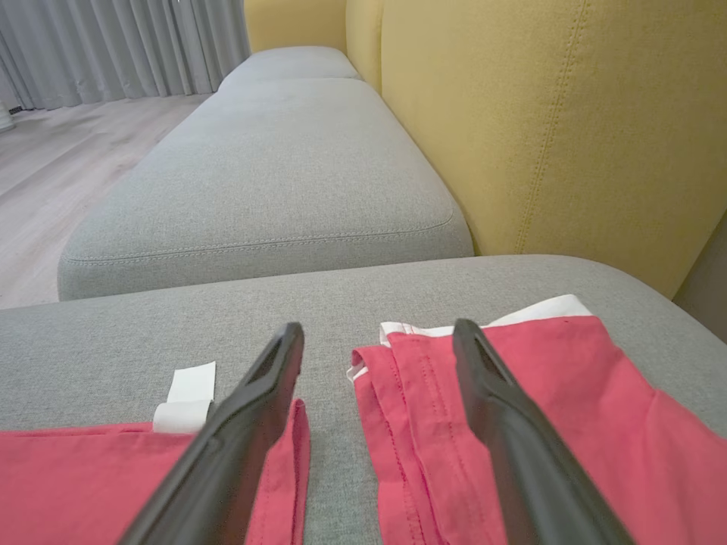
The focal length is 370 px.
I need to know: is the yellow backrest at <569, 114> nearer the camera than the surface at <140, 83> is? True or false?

True

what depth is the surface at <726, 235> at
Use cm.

~46.9 cm

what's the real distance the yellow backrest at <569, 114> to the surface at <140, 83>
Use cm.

~365.5 cm

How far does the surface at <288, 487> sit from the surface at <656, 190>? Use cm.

~48.7 cm

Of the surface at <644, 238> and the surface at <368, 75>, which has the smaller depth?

The surface at <644, 238>

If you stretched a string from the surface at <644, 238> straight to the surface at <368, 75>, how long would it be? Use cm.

~127.1 cm

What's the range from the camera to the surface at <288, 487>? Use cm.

~16.3 cm

